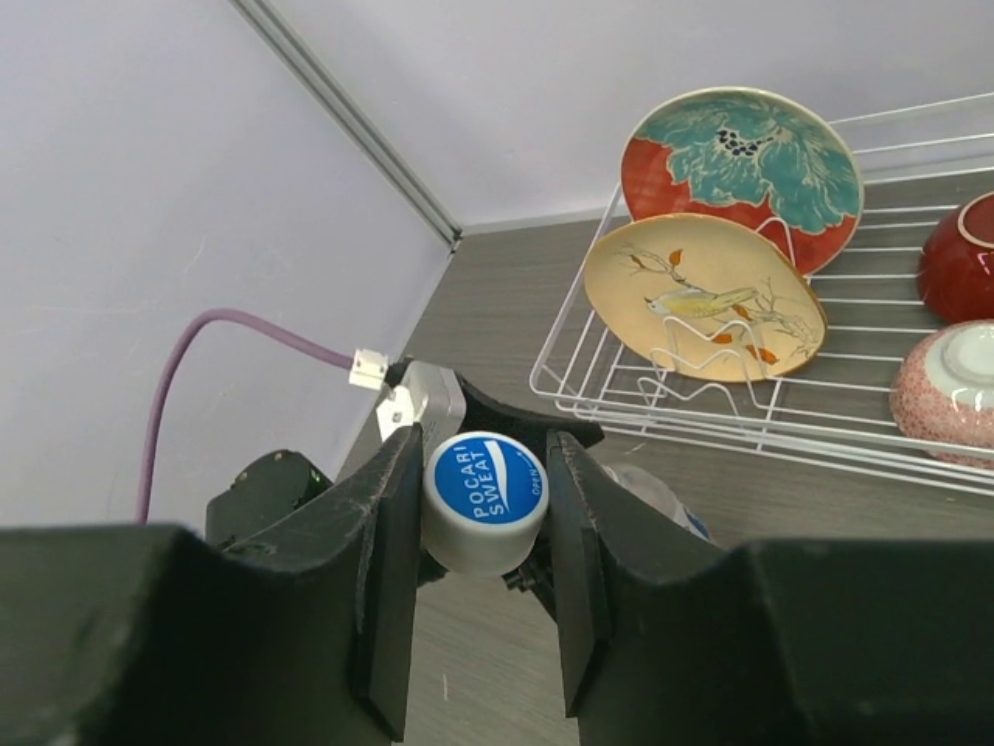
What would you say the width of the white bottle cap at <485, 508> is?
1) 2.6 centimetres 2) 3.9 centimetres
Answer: 1
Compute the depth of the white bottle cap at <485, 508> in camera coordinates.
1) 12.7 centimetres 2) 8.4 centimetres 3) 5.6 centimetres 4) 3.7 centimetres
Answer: 1
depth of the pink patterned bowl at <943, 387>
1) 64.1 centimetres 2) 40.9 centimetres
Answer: 2
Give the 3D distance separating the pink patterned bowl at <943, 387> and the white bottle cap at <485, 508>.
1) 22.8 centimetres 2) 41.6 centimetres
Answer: 2
